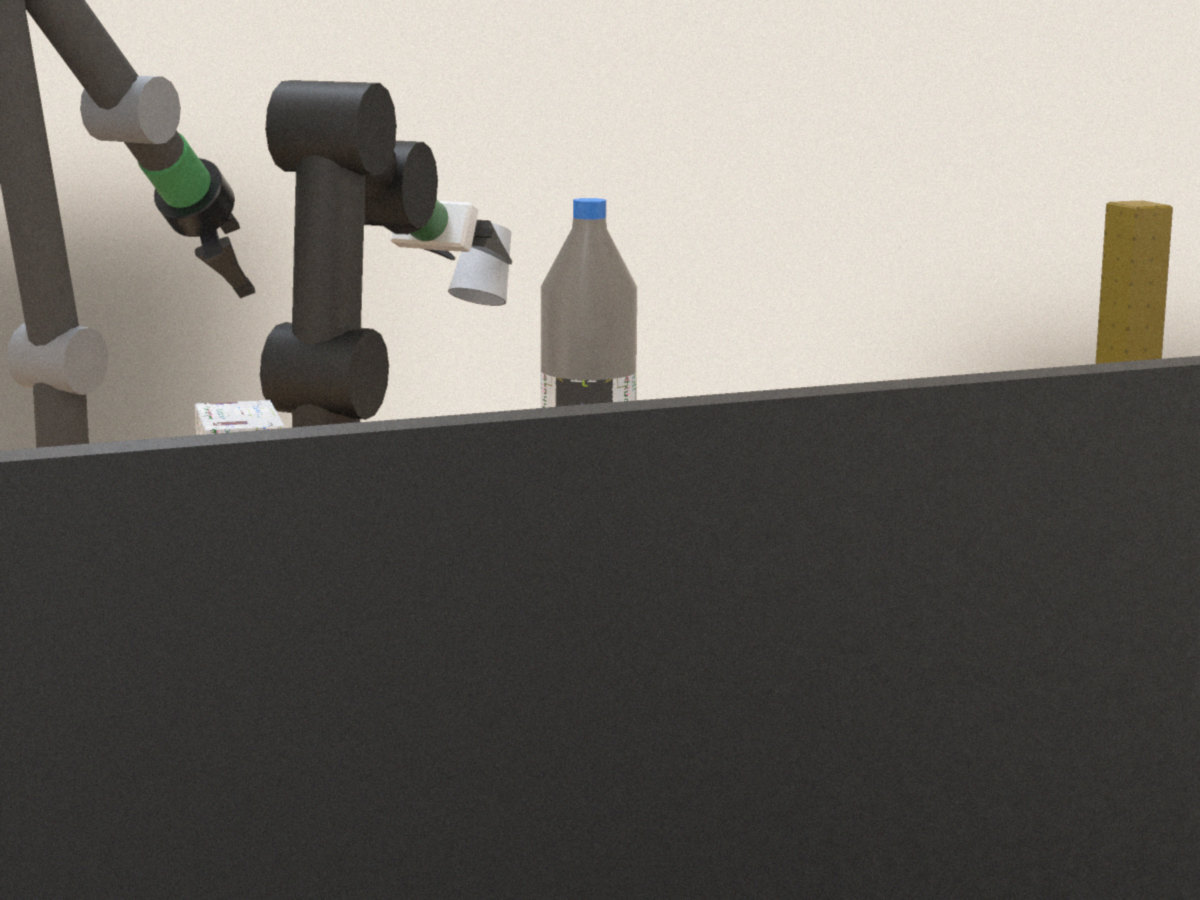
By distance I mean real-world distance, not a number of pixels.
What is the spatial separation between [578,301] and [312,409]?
0.40 metres

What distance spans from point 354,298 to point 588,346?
35.7cm

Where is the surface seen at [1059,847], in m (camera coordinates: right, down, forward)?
(0.243, 0.210, 1.076)

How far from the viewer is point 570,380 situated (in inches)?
71.76

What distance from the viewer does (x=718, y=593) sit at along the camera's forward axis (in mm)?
962

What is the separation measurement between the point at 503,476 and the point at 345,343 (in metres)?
1.17

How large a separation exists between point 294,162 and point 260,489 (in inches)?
48.81

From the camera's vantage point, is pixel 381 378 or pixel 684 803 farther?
pixel 381 378

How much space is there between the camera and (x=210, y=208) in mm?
2050

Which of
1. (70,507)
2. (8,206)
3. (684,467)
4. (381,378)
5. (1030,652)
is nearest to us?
(70,507)

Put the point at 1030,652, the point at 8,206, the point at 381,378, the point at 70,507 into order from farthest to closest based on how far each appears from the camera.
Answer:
the point at 381,378 > the point at 8,206 > the point at 1030,652 > the point at 70,507

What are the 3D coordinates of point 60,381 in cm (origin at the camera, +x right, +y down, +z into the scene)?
(-50.7, -6.4, 191.3)

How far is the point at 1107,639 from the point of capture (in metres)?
1.06

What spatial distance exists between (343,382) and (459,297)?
46.6cm

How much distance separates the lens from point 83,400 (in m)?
1.95

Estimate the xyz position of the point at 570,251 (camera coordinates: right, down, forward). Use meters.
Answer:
(-0.026, -0.177, 1.817)

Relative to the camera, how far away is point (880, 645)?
100.4cm

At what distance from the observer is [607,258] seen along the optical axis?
181.5 centimetres

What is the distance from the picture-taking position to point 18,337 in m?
1.93

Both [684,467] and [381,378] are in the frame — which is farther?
[381,378]

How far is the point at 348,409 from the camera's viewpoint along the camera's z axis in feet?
6.76

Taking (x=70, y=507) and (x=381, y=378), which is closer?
(x=70, y=507)

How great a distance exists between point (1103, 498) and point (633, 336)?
84.2cm
